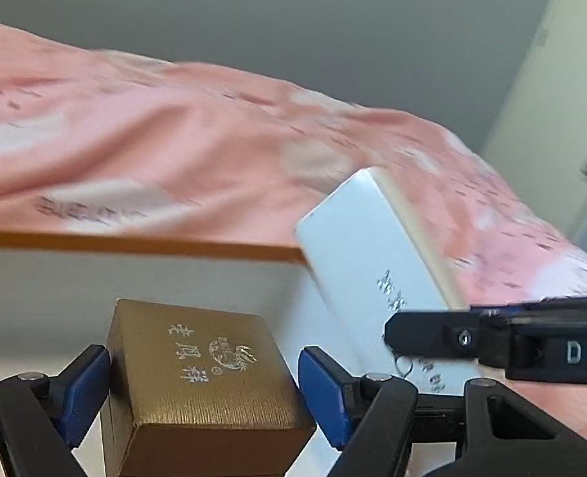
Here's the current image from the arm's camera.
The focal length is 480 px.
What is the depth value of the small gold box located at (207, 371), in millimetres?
Close to 128 millimetres.
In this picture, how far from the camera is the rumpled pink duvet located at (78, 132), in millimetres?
Its depth is about 509 millimetres.
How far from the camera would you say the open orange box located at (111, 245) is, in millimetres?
Depth: 320 millimetres.
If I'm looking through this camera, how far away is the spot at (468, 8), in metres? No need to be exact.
It's about 2.13 metres away.
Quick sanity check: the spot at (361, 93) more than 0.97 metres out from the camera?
Yes
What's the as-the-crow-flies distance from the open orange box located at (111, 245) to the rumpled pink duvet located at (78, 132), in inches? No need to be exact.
I'd say 10 inches.
